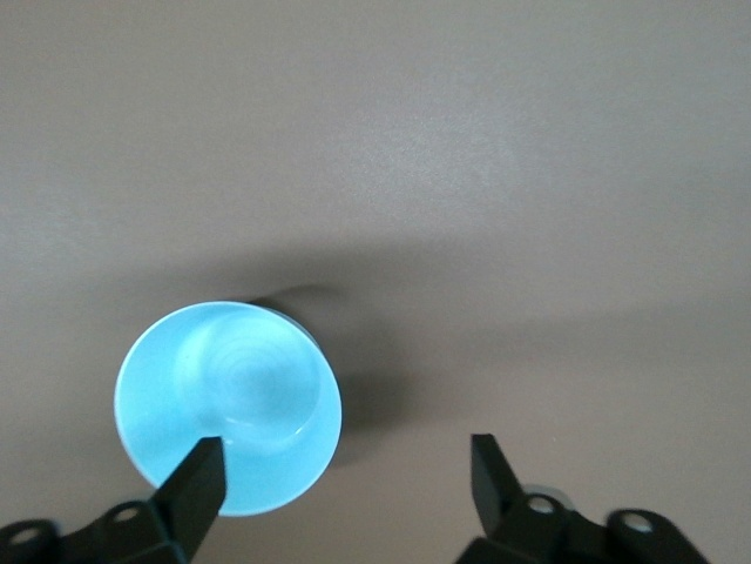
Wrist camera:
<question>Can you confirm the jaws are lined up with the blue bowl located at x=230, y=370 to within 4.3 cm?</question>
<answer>no</answer>
